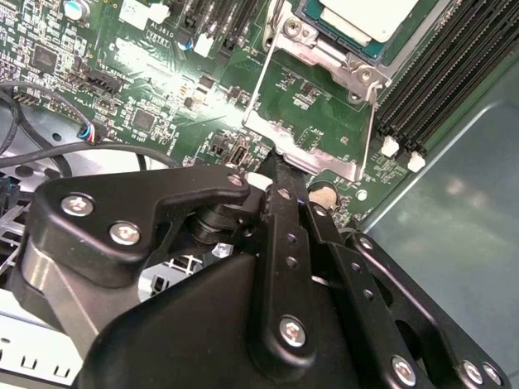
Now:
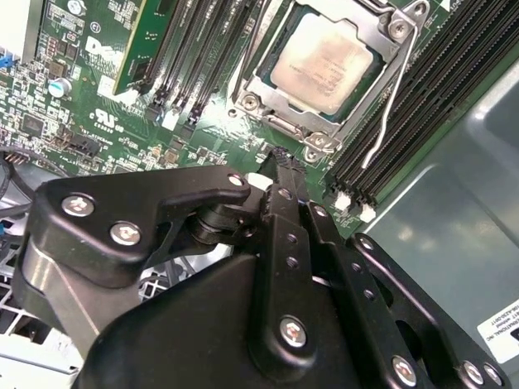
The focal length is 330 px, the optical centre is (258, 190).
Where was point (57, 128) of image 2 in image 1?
[72, 63]
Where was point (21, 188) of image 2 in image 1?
[31, 135]
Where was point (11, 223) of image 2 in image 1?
[18, 180]
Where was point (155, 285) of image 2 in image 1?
hidden
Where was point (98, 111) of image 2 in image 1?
[119, 41]
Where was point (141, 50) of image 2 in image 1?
out of view
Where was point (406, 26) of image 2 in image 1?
out of view
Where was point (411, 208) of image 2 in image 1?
[467, 154]
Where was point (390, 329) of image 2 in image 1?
on the gripper
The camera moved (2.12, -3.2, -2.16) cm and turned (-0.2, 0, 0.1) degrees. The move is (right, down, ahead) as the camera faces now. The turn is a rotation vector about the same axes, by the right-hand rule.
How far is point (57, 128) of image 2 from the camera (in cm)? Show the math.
Match in image 1: (72, 63)
Lens distortion: small
With the camera's turn undone = (72, 63) rotated by (0.2, 0, -0.1) degrees = (72, 62)
Parallax in y = 62 - 128 = -66 px
Pixels from centre = 62 - 190 = -128 px
Depth = (focal length · move down - pixels from centre · move ahead) / parallax = (330 · (-3.2) - (-128) · (-2.16)) / (-66) = (-1056 - 276.48) / (-66) = -1332.48 / (-66) = 20.2 cm
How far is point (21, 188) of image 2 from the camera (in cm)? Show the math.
Match in image 1: (31, 135)
Lens distortion: small
With the camera's turn undone = (31, 135) rotated by (0.2, 0, -0.1) degrees = (31, 134)
Parallax in y = 134 - 188 = -54 px
Pixels from centre = 134 - 190 = -56 px
Depth = (focal length · move down - pixels from centre · move ahead) / parallax = (330 · (-3.2) - (-56) · (-2.16)) / (-54) = (-1056 - 120.96) / (-54) = -1176.96 / (-54) = 21.8 cm
